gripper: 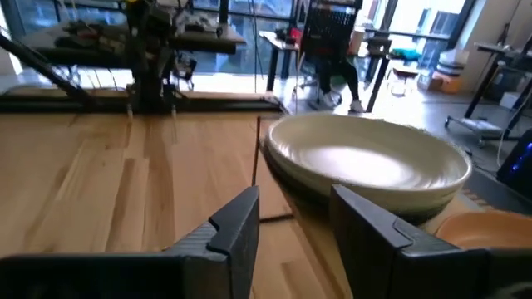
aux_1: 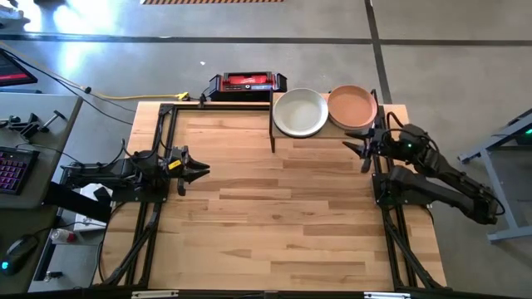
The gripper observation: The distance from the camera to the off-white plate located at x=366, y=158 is 0.3 metres.
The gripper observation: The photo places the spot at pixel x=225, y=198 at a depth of 0.5 metres.
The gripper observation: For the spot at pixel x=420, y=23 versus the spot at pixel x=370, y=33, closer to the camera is the spot at pixel x=370, y=33.
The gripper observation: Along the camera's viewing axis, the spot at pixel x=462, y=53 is 4.7 metres out.
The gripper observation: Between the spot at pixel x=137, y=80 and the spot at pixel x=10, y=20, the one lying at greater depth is the spot at pixel x=10, y=20.
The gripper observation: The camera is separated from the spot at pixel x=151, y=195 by 0.5 metres.
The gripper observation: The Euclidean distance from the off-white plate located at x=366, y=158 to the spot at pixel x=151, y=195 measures 0.4 metres.
